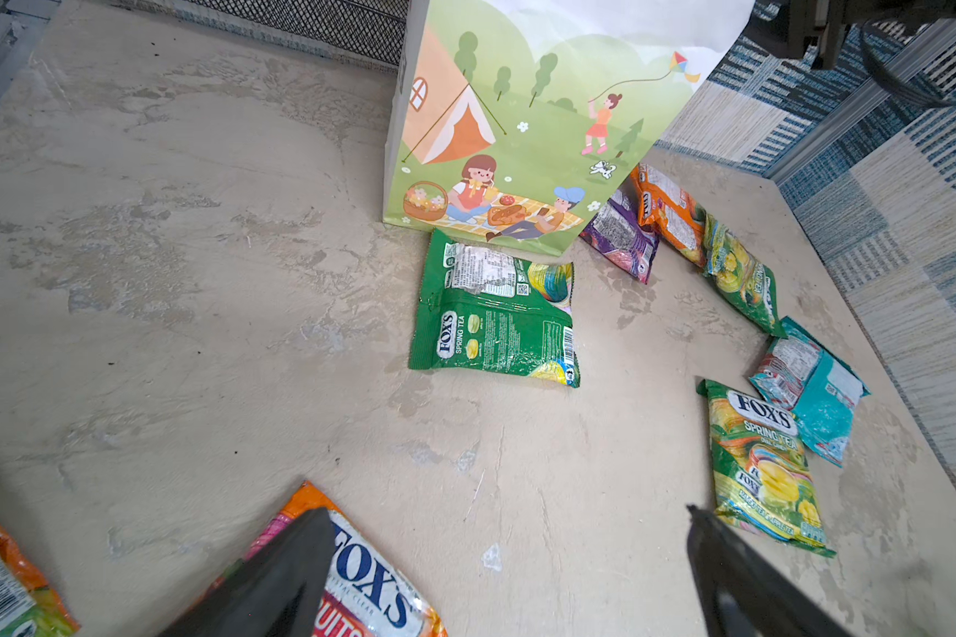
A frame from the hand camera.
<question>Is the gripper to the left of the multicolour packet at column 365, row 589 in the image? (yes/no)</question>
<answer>no</answer>
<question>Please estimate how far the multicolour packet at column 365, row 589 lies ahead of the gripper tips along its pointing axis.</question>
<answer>71 mm</answer>
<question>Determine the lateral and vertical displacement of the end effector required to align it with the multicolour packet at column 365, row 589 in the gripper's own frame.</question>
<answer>left 84 mm; down 149 mm</answer>
